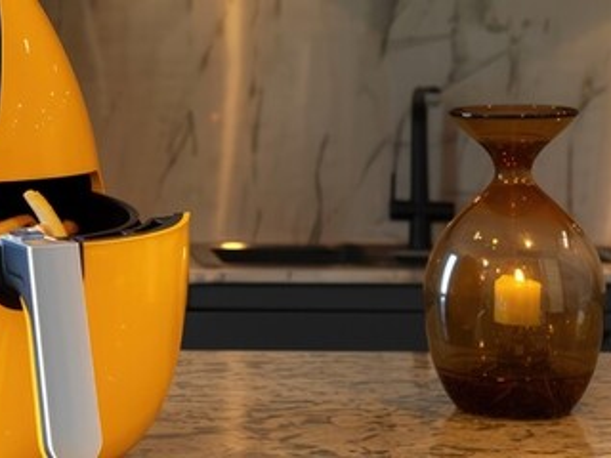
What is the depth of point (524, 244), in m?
1.459
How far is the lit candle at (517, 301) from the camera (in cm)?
144.8
